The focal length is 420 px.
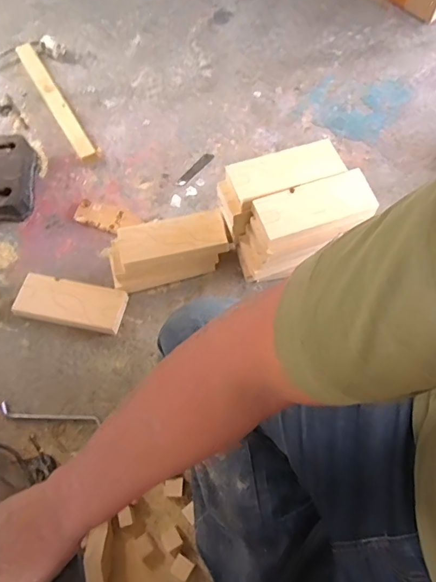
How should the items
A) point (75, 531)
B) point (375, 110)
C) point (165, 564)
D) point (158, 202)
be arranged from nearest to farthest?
point (75, 531) < point (165, 564) < point (158, 202) < point (375, 110)

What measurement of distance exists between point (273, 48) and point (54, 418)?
0.927 m

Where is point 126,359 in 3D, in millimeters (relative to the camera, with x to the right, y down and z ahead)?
(-152, 117, 706)

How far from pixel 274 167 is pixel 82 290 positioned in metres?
0.377

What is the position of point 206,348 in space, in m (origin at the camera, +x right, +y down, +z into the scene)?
(-0.008, 0.043, 0.305)

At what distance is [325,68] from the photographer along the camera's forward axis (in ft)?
3.276

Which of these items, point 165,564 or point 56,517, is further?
point 165,564

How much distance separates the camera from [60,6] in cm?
110.3

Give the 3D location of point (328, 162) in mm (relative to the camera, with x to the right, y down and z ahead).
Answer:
(176, -199, 691)

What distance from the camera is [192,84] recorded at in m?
0.993

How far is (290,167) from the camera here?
0.689m

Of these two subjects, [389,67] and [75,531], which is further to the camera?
[389,67]

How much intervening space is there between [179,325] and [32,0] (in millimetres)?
993

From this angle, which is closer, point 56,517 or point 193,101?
point 56,517

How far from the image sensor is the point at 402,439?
0.382 metres

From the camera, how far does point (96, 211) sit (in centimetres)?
82.5

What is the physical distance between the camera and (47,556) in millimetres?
359

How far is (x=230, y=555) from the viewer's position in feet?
1.709

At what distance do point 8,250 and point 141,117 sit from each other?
1.276 ft

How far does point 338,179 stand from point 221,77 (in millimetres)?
485

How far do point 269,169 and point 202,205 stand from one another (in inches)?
7.96

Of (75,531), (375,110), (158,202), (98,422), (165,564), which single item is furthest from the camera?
(375,110)

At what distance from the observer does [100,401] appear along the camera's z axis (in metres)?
0.674
